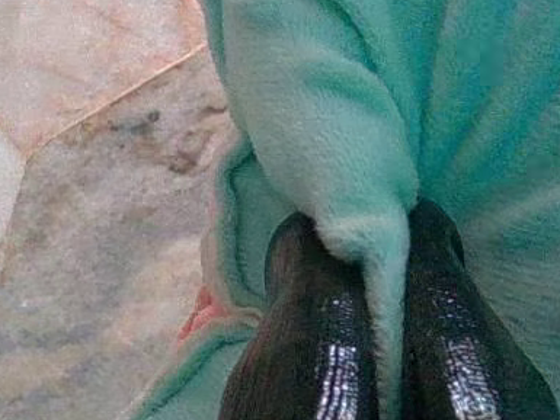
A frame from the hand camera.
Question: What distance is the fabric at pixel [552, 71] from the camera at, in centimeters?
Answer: Around 8.7 cm

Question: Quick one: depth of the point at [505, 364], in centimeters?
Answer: Around 6.1 cm

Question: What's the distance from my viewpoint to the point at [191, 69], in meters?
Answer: Around 0.553 m

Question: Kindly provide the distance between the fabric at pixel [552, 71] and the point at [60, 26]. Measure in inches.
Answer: Around 21.5 in

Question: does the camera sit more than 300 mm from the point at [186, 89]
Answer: Yes

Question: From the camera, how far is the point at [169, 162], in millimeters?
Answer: Around 525 mm

